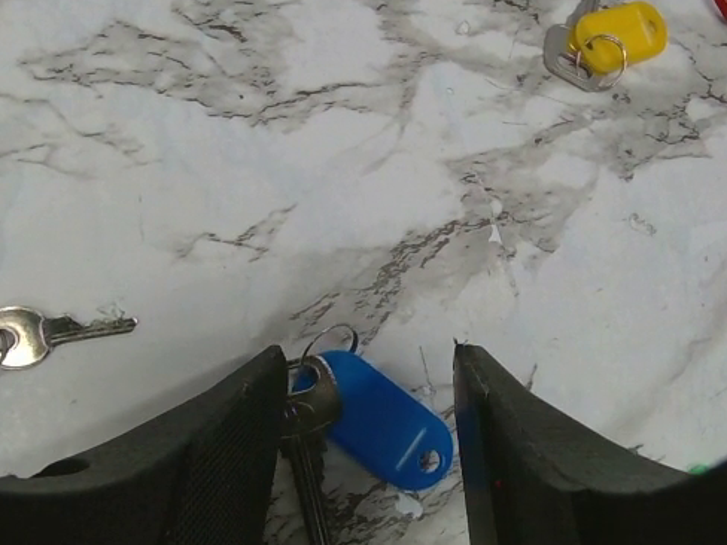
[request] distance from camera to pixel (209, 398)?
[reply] about 10.6 cm
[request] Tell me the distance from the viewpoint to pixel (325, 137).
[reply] about 17.3 cm
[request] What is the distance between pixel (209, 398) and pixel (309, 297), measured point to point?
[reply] about 6.1 cm
